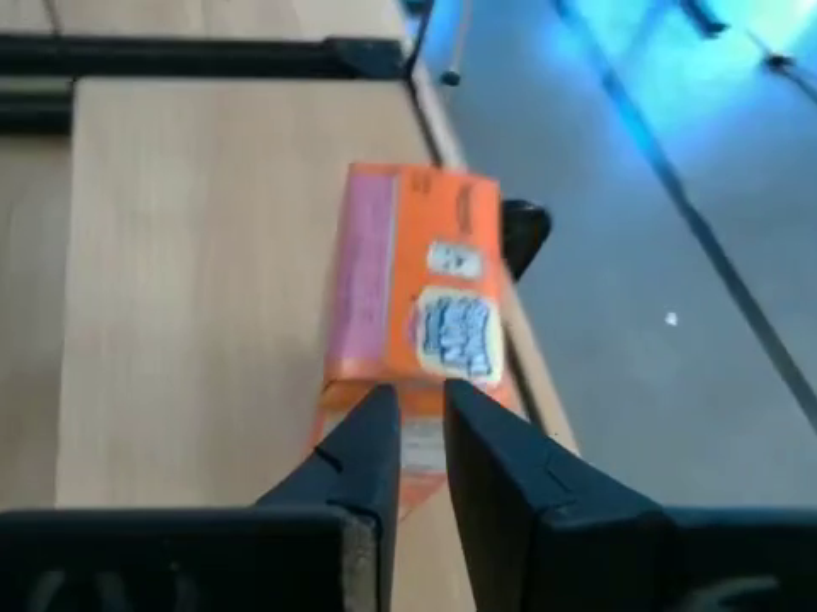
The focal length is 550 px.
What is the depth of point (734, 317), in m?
1.589
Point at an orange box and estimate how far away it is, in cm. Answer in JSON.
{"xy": [416, 337], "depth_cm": 12.5}
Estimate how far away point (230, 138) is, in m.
0.309
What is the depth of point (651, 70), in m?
2.246
